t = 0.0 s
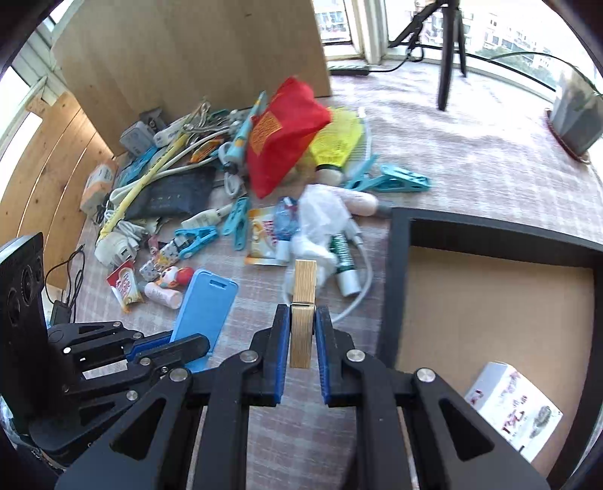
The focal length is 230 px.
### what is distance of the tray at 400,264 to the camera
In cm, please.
13.9 cm

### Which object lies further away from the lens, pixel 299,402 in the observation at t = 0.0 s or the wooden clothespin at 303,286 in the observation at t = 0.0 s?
Pixel 299,402 in the observation at t = 0.0 s

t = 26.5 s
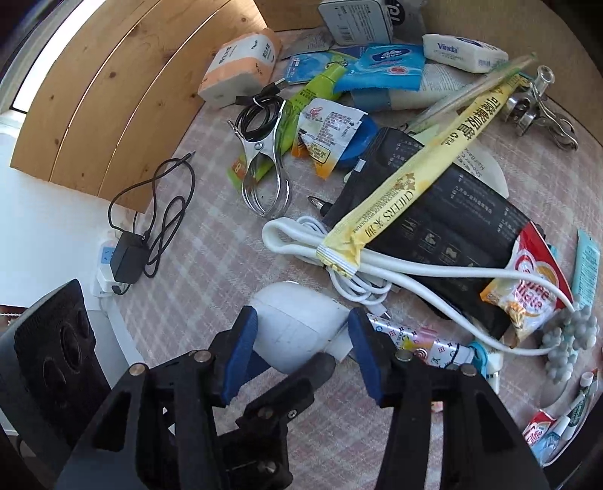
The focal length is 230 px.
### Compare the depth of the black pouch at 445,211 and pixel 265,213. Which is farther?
Pixel 265,213

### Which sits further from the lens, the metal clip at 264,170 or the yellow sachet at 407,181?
The metal clip

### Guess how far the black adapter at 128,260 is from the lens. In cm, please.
25.2 cm

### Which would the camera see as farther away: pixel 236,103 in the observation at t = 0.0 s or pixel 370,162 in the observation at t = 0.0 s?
Pixel 236,103 in the observation at t = 0.0 s

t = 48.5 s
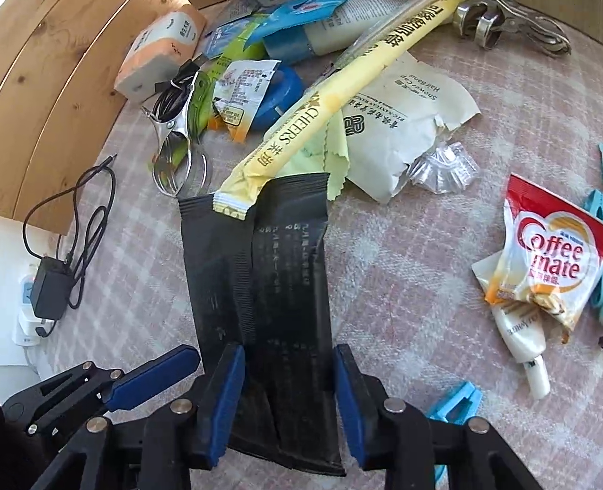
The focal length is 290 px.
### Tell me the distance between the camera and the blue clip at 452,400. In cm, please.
9.6 cm

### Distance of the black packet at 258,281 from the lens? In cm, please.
11.2 cm

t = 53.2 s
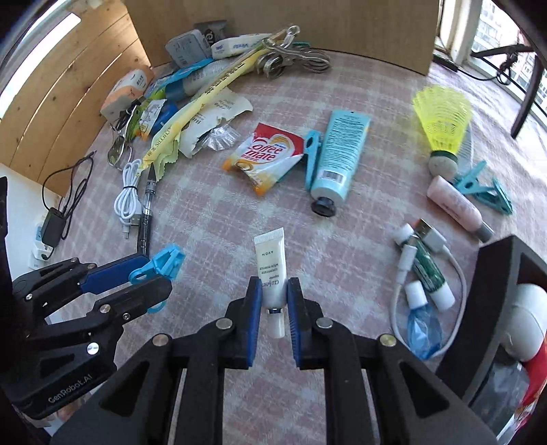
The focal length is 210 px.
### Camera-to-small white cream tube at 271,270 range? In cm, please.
12.4 cm

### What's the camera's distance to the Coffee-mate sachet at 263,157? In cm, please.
16.1 cm

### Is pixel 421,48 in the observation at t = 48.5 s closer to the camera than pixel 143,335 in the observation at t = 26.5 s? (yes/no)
Yes

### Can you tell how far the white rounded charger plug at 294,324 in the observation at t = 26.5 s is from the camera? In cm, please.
11.6 cm

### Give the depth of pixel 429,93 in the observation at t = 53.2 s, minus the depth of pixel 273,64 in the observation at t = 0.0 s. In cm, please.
-12.7 cm

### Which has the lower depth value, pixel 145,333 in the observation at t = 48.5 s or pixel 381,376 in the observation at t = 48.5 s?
Pixel 381,376 in the observation at t = 48.5 s

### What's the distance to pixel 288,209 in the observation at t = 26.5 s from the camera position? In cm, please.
18.9 cm

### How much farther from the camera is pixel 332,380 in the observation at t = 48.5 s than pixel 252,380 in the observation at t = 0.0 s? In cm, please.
3.5 cm

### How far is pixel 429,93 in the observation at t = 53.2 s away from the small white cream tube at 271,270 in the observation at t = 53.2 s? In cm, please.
19.3 cm

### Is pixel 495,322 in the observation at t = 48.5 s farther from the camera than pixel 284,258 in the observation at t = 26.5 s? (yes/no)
No

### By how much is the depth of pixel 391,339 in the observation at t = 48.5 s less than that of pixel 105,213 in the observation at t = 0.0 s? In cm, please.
11.5 cm

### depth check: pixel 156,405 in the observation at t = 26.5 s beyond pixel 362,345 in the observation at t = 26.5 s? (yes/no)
No

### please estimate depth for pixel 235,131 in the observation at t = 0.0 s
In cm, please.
24.0 cm

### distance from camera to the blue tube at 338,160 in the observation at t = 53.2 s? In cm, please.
14.2 cm

